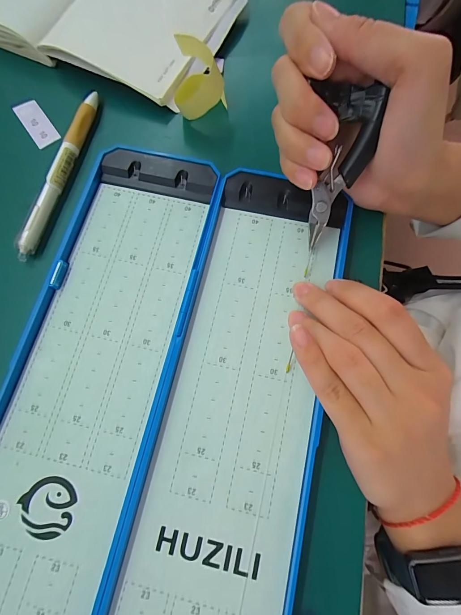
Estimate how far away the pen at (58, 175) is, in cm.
21.4
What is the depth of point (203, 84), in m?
0.203
